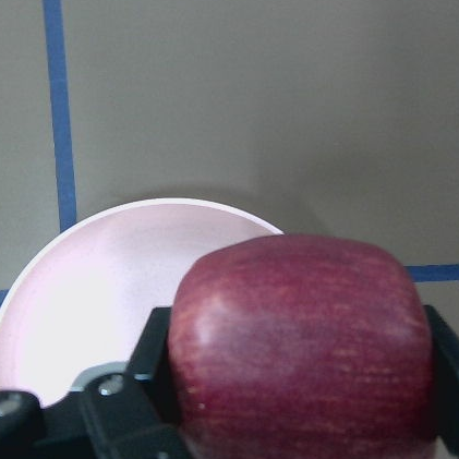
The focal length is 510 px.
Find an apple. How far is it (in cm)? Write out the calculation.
Location: (301, 352)
Edge pixels: (169, 353), (431, 353)
Span in the image = 431 - 169 = 262 px
Actual span ≈ 6.6 cm
Depth = focal length × actual span / span in the image = 510 × 6.6 / 262 = 12.8 cm
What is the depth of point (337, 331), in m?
0.124
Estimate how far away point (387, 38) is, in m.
0.288
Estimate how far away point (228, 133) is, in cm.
29.0
